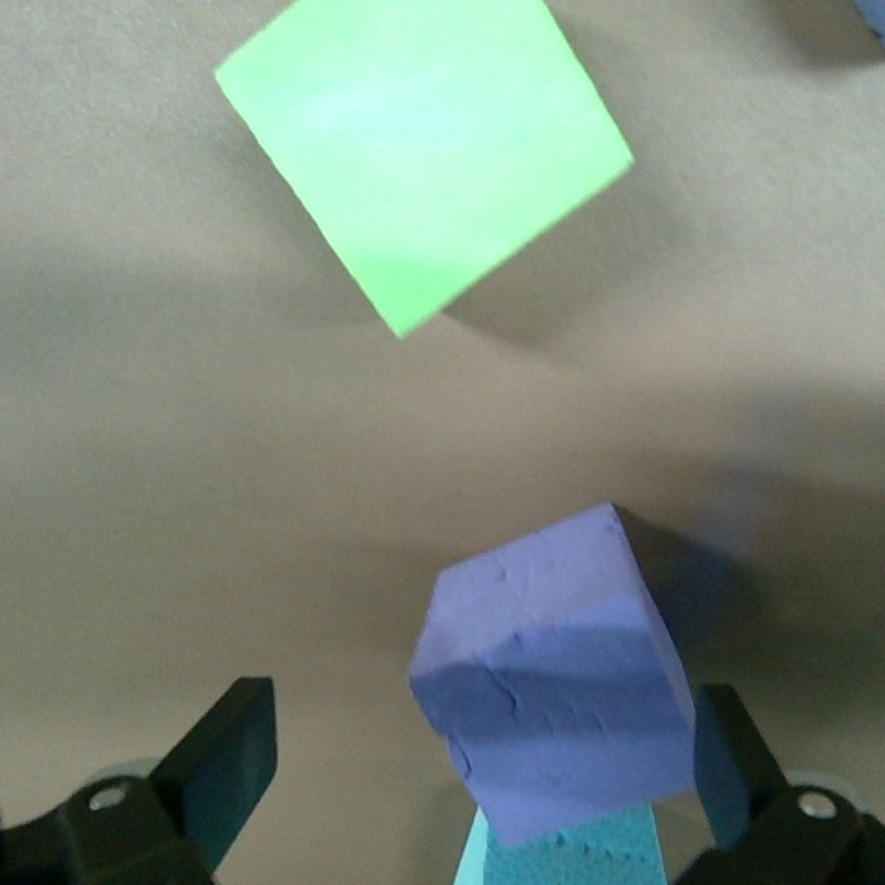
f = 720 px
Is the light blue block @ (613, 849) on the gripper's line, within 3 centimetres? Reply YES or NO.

NO.

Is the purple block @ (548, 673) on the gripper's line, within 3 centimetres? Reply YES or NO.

YES.

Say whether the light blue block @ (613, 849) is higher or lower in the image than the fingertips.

Lower.

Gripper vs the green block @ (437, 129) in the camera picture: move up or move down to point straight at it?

Up.

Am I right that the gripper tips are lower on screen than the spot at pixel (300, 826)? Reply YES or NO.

NO.

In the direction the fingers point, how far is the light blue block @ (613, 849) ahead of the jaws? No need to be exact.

4 centimetres.

